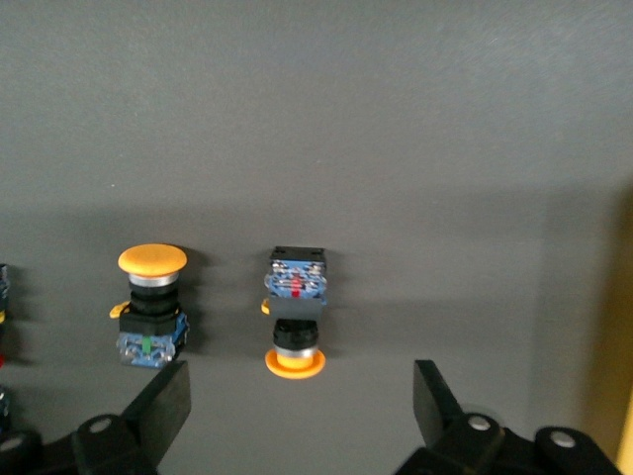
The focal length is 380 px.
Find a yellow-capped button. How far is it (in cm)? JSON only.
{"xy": [150, 261], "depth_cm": 23.3}
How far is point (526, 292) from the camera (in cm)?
25.9
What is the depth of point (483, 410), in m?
0.29
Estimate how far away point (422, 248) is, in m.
0.25
